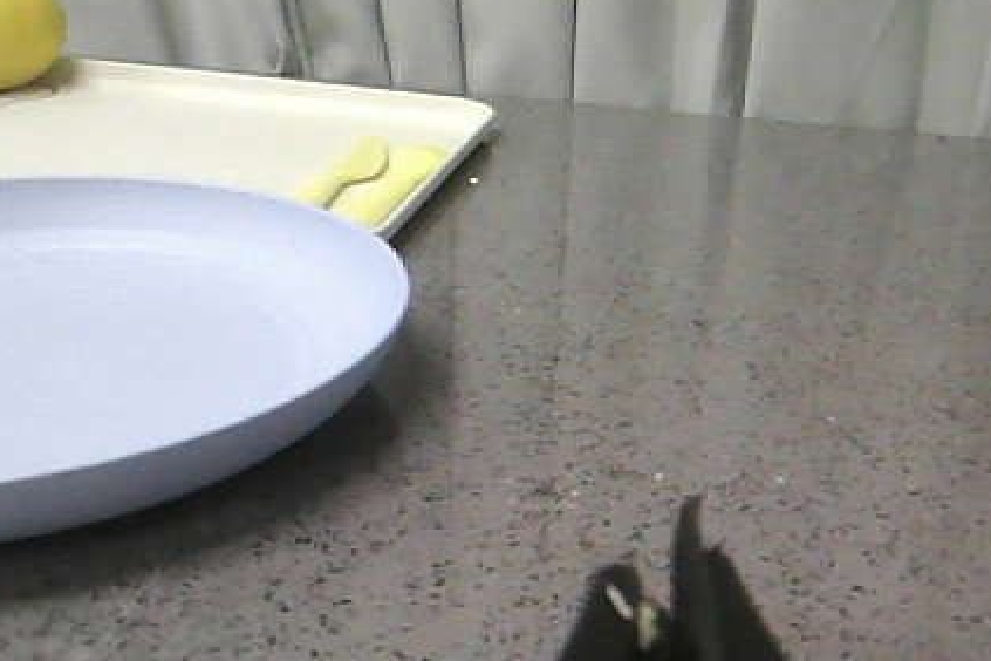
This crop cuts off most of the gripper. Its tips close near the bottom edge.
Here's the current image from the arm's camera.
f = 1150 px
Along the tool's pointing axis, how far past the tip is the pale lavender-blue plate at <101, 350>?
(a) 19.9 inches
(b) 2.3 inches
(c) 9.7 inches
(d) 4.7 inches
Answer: (c)
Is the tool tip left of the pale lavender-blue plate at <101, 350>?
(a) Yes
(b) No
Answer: (b)
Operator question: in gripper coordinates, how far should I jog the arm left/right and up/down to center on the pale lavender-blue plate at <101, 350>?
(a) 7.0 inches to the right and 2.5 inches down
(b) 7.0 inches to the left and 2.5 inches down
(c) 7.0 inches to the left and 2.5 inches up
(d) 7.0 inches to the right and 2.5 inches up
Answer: (b)
